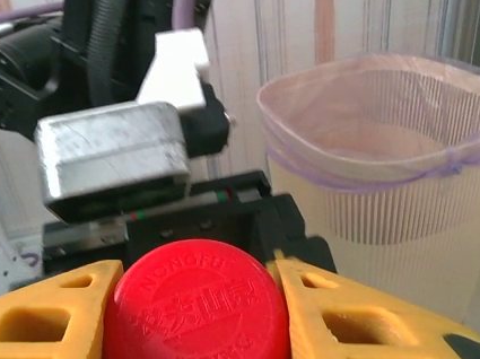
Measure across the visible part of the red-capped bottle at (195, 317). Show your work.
Physical size ~ 2.9 cm
Endpoints: (105, 317), (287, 317)
Apparent size = 287 - 105 = 182 px
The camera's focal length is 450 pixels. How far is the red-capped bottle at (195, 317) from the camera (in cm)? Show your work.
Distance = focal length * physical size / apparent size = 450 * 2.9 / 182 = 7.2 cm
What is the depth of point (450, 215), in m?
0.444
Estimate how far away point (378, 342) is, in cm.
6.4
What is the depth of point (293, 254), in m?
0.164
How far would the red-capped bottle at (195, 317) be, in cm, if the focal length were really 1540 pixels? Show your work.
Distance = focal length * physical size / apparent size = 1540 * 2.9 / 182 = 24.5 cm
